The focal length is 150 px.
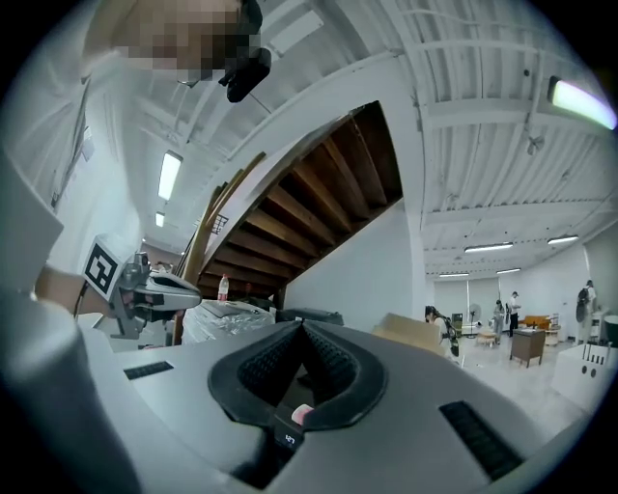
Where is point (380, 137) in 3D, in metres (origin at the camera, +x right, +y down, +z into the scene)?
(0.609, -0.921, 0.983)

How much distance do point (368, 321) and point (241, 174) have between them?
2012 mm

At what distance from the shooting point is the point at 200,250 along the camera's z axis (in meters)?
1.370

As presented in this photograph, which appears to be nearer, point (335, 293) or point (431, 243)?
point (335, 293)

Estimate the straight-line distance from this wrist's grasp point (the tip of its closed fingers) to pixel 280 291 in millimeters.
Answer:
2296

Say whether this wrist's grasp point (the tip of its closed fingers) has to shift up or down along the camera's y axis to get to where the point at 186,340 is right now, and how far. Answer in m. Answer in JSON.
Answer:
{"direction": "down", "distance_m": 0.631}

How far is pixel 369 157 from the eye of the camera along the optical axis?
1.058 meters

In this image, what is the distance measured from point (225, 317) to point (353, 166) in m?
1.514

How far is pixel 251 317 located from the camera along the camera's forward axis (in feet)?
2.775

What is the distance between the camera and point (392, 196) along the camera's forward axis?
5.306ft

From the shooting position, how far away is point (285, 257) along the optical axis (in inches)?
67.97

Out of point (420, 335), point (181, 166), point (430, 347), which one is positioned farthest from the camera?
point (181, 166)

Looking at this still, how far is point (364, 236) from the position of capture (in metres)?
1.763

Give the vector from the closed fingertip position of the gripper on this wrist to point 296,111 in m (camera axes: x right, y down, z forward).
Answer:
(-0.069, -0.940, 0.643)

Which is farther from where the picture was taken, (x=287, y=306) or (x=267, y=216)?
(x=287, y=306)

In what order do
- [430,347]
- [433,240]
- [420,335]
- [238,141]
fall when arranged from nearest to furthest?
1. [430,347]
2. [420,335]
3. [238,141]
4. [433,240]

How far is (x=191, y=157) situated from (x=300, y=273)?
212.1 cm

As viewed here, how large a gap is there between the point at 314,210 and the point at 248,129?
39.58 inches

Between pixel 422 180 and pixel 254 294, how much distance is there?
253.5 centimetres

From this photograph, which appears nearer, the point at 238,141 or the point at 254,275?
the point at 238,141

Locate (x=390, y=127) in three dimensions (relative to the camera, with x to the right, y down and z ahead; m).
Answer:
(0.564, -0.819, 0.758)

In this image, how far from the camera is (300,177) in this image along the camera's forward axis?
1011mm

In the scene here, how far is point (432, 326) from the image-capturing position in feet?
3.455

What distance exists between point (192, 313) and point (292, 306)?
4.704ft

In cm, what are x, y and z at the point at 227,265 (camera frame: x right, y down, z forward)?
(-94.4, 22.3, 156.5)

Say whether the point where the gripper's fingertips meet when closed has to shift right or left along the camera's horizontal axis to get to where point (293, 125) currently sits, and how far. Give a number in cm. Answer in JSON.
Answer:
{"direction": "left", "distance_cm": 10.2}

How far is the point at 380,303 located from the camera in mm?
1461
